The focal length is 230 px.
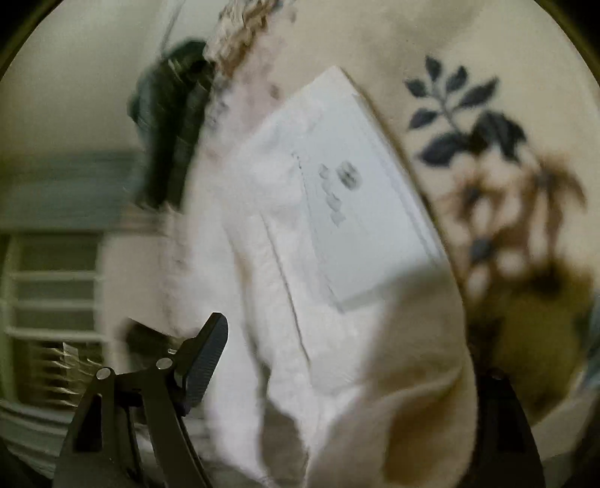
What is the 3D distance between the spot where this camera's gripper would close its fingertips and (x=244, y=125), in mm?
171

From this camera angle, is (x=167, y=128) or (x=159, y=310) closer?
(x=167, y=128)

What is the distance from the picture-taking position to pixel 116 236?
1.35 meters

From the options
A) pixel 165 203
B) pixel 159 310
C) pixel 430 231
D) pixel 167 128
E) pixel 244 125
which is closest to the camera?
pixel 430 231

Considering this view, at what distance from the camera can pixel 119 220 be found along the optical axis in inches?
53.17

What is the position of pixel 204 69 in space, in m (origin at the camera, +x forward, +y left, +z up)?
(0.315, 0.175, 0.355)

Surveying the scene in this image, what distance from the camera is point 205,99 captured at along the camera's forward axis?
1.024 feet

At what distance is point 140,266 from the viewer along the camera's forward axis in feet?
4.61

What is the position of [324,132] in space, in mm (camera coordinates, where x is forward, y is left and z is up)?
(105, -15, 61)

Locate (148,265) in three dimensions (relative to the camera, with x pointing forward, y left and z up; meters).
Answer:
(1.437, 1.068, -0.086)

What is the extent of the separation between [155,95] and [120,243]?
1508 mm

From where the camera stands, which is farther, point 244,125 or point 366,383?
point 244,125

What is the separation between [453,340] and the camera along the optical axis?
0.06 metres

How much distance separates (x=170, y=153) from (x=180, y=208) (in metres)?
0.13

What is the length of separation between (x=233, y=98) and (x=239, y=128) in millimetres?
60

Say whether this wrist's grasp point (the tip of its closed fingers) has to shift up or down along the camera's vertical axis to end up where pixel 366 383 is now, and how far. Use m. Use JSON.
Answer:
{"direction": "down", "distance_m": 0.024}

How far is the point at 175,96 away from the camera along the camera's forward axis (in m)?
0.30

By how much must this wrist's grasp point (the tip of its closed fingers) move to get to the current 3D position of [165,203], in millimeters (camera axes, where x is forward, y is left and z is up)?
(377, 329, 163)

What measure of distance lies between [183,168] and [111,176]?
1688mm

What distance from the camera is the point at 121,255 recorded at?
1343 mm

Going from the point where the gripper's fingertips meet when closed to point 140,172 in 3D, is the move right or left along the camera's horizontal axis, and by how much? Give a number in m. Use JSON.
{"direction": "left", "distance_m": 0.356}

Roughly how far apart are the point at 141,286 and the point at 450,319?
1754 millimetres

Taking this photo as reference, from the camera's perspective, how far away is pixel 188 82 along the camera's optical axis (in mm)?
295

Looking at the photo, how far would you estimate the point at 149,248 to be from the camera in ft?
4.84

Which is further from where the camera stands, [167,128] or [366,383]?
[167,128]

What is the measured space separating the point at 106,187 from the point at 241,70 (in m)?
1.89

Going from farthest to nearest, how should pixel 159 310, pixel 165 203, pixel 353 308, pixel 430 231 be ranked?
pixel 159 310 → pixel 165 203 → pixel 353 308 → pixel 430 231
